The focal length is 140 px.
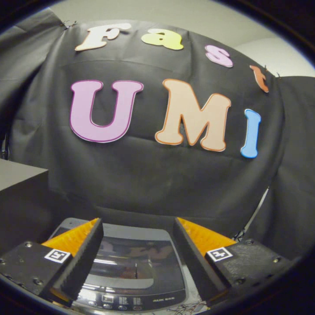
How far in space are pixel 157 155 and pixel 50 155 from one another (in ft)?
1.102

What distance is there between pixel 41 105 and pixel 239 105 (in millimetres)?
659

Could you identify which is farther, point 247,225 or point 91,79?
point 247,225

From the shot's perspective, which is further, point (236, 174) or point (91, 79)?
point (236, 174)

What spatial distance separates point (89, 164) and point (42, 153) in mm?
182

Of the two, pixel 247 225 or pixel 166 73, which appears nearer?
pixel 166 73

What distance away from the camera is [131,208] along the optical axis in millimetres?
397

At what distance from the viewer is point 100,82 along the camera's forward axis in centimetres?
32.8

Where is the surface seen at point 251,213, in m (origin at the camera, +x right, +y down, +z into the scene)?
(0.438, 0.280, 0.498)

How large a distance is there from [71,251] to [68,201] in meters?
0.393

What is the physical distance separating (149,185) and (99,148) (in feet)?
0.594

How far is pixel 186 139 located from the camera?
37.9 centimetres

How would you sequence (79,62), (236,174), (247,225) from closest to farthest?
(79,62) < (236,174) < (247,225)

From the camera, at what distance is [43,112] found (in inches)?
13.14

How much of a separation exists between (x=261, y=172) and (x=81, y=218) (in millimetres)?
705

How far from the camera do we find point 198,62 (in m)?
0.353

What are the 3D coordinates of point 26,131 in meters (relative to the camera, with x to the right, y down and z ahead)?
(-0.438, -0.109, 0.329)

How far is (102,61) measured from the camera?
31.5 centimetres

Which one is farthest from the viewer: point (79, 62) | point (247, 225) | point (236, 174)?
point (247, 225)

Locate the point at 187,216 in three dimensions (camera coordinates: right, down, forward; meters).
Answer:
(0.102, 0.220, 0.427)

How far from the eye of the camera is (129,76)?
1.089 feet

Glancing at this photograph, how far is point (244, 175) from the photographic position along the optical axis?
450 mm

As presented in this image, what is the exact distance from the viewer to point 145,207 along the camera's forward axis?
401 mm
